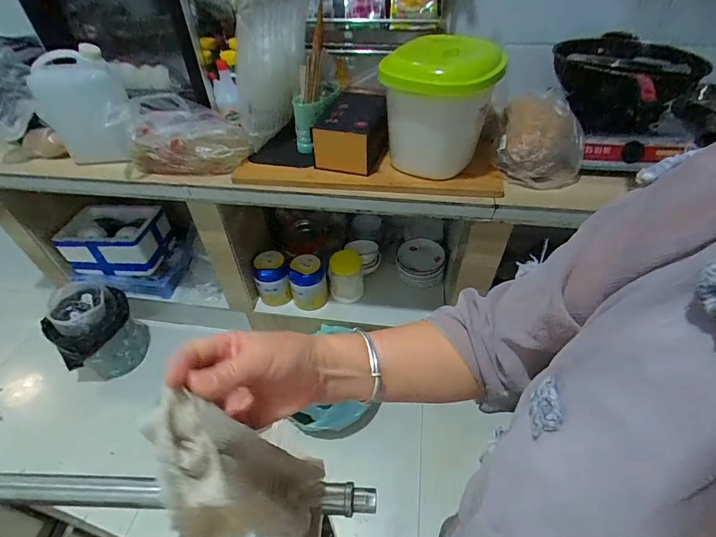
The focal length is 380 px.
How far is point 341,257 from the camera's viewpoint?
4.695 feet

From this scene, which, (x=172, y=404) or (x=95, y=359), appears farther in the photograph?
(x=95, y=359)

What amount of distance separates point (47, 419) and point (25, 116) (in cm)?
102.8

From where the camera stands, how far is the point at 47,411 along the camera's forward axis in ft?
4.45

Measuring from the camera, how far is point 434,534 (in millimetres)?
989

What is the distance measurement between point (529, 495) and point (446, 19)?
1.22 m

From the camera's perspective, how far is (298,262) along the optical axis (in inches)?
54.41

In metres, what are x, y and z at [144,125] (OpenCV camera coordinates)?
(-0.581, -0.388, 1.024)

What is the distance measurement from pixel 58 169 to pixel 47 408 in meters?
0.86

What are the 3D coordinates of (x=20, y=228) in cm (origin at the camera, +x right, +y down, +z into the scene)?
(-119.3, -14.1, 133.3)

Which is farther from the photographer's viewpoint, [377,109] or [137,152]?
[137,152]

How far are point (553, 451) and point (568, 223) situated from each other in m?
0.87

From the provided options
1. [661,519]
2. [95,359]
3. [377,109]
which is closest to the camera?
[661,519]

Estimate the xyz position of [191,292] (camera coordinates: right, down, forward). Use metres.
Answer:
(-0.675, 0.099, 1.529)

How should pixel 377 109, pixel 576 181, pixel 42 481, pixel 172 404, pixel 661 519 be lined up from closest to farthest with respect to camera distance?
pixel 661 519
pixel 172 404
pixel 42 481
pixel 377 109
pixel 576 181

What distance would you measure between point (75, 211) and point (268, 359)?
154.4 cm

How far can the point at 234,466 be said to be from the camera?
22.7cm

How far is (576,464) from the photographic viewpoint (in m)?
0.19

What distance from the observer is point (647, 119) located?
957 millimetres

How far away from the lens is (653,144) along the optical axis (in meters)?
0.97

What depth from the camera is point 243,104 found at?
1.08m

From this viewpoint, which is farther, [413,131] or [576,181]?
[576,181]

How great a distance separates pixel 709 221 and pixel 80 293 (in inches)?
62.06
